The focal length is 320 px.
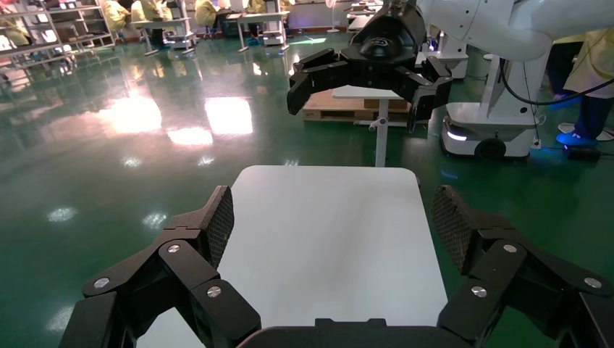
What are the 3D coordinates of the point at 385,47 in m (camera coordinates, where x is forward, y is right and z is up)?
(0.324, 0.080, 0.135)

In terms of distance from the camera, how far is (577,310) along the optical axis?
8.7 centimetres

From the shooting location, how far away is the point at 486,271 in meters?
0.09

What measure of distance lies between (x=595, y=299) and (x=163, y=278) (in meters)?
0.12

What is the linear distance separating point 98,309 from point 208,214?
5.4cm

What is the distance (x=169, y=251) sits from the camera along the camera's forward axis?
104 mm

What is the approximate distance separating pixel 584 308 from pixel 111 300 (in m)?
0.13

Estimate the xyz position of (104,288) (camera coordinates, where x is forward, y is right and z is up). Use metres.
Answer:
(0.090, -0.059, -0.032)

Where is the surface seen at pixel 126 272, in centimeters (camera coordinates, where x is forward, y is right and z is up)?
(9.8, -5.7, -3.0)

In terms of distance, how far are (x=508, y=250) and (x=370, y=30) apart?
298mm

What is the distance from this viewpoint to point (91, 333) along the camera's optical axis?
75 millimetres

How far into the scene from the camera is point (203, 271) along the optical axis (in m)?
0.10

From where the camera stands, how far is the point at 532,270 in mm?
102

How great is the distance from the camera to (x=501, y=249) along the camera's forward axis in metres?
0.10

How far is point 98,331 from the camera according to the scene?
7.6cm

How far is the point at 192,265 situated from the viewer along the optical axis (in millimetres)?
97
